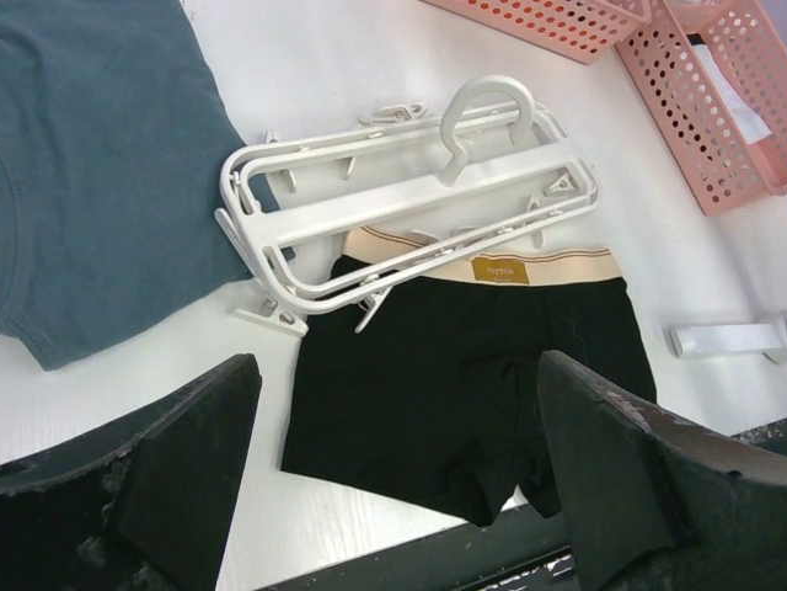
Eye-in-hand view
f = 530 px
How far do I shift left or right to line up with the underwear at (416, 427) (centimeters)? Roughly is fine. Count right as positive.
1
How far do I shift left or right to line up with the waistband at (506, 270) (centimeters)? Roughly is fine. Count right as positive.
10
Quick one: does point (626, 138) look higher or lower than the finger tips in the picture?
higher
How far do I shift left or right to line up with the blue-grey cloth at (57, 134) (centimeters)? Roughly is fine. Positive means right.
-22
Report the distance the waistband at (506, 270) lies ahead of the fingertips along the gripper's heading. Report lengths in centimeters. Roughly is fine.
24
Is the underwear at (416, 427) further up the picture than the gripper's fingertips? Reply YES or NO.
NO
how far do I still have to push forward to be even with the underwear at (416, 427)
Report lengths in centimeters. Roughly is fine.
10
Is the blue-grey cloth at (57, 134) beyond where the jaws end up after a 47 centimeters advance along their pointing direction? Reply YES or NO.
NO
